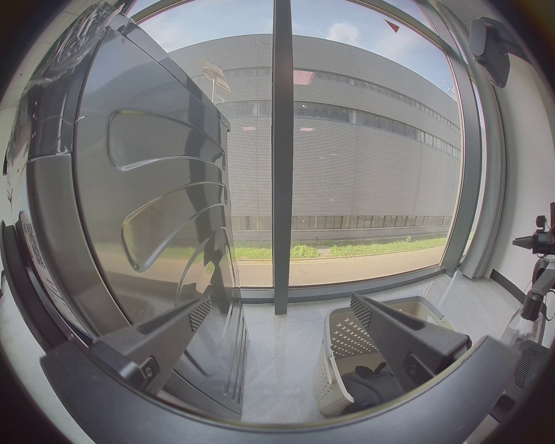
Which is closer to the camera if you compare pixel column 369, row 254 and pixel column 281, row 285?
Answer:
pixel column 281, row 285
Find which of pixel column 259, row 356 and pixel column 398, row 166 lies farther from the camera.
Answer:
pixel column 398, row 166
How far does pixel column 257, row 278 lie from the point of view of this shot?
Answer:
85.3 centimetres
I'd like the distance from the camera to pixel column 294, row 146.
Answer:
67.3 centimetres
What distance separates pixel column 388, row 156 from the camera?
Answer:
69.0 centimetres
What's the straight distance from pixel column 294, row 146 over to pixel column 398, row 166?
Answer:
63.4 centimetres
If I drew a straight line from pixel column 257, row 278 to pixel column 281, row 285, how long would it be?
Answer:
22.6 centimetres
